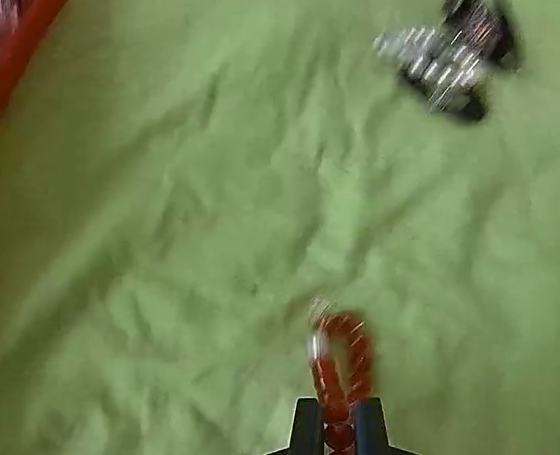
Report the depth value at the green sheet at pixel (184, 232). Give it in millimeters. roughly 171 millimeters
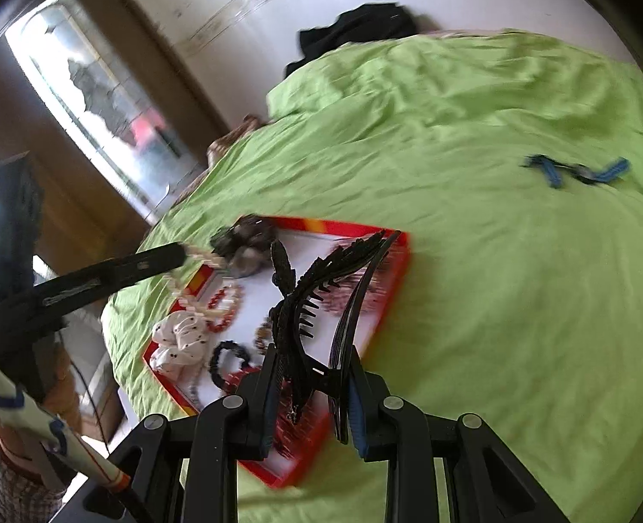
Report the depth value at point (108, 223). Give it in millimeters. roughly 764 millimeters
